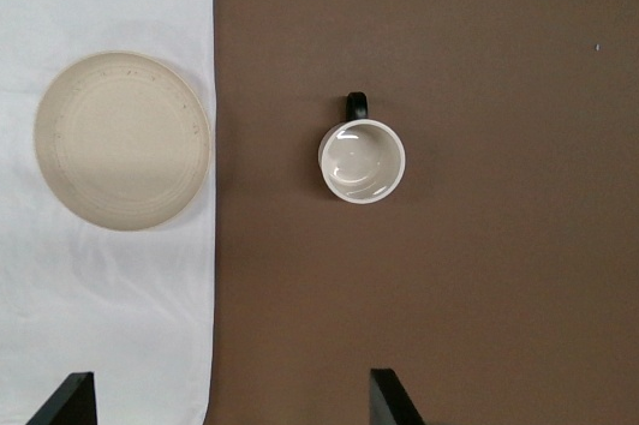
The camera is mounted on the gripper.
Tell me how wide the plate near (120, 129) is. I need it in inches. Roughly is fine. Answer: Something like 9 inches.
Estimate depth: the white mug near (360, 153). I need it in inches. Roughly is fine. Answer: Close to 24 inches.
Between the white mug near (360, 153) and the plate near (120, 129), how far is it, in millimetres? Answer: I'd say 313 millimetres.
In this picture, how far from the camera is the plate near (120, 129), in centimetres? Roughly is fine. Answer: That's 60 centimetres.
